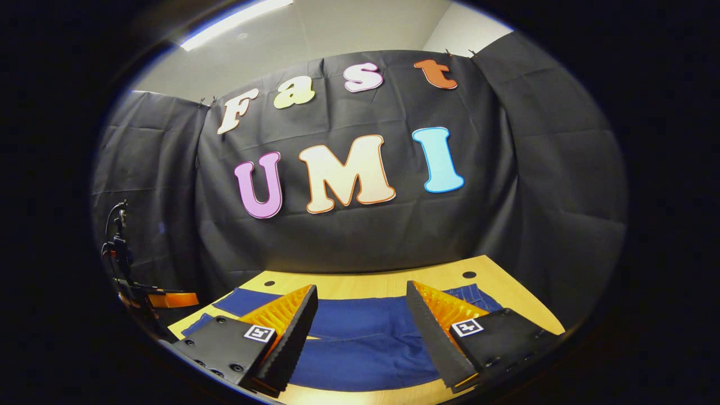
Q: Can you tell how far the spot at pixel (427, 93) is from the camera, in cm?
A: 68.0cm
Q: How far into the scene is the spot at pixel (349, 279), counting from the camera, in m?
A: 0.732m
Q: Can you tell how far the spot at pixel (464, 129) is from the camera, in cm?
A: 67.1cm
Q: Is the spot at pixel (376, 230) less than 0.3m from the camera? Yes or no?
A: No
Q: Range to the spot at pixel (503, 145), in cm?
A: 65.1cm
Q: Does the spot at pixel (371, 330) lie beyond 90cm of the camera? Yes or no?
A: No
